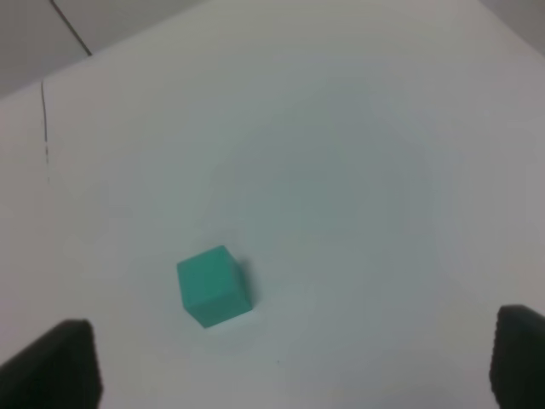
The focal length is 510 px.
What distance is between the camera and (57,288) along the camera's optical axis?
462mm

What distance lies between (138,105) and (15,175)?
15.3 centimetres

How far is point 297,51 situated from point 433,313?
34.2cm

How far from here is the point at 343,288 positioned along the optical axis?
399 mm

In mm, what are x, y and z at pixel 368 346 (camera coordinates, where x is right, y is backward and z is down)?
(70, -369, 99)

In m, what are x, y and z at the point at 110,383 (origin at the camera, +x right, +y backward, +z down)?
(-0.123, -0.397, 0.134)

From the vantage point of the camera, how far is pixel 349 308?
389mm

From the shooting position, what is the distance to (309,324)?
389 mm

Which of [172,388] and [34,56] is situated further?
[34,56]

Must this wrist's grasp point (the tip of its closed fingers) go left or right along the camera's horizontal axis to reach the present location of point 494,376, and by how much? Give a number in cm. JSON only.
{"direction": "right", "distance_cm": 4.7}

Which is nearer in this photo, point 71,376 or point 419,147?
point 71,376

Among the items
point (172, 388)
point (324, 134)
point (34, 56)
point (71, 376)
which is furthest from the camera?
point (34, 56)

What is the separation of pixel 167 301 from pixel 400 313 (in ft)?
0.618

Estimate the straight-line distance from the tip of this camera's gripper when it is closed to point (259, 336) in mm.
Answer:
281

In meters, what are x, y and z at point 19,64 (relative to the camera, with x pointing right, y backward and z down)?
(-0.309, -0.638, -0.176)

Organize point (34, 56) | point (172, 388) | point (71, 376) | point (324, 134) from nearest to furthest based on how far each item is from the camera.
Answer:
point (71, 376) → point (172, 388) → point (324, 134) → point (34, 56)

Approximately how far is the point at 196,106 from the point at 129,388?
0.306m

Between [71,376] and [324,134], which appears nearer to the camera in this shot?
[71,376]

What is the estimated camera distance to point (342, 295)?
0.396 meters

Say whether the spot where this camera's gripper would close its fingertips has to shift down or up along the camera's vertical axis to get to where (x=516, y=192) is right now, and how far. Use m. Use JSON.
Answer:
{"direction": "up", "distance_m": 0.043}

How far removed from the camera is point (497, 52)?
0.514 metres

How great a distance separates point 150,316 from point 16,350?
0.385 ft

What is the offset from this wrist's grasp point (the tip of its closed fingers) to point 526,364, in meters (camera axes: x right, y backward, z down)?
(0.047, 0.016, 0.001)

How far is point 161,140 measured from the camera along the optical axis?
548mm

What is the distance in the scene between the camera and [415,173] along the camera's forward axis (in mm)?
449

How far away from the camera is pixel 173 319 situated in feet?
1.369

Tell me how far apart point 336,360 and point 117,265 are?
21.5 cm
